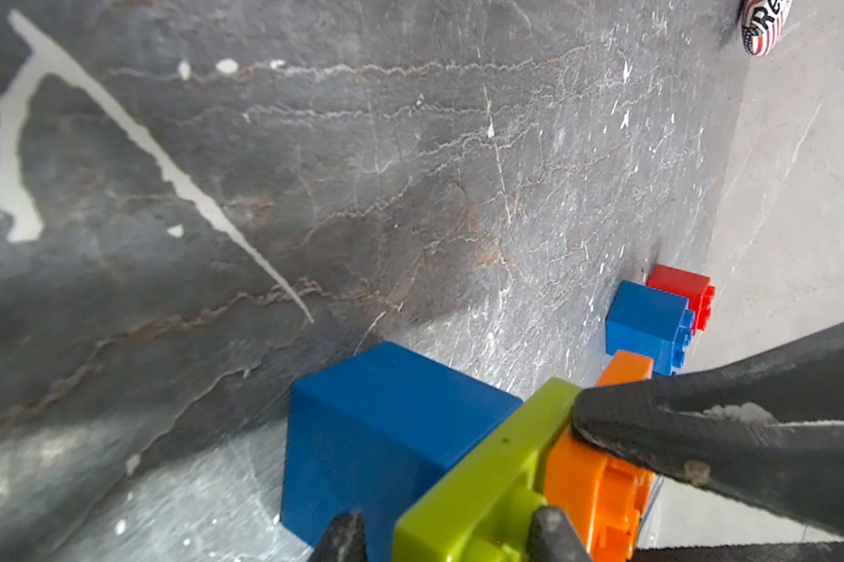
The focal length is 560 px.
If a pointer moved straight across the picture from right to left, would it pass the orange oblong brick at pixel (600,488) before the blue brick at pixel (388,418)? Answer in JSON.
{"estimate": "yes"}
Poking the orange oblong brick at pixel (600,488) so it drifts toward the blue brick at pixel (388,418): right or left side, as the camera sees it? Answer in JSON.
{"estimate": "right"}
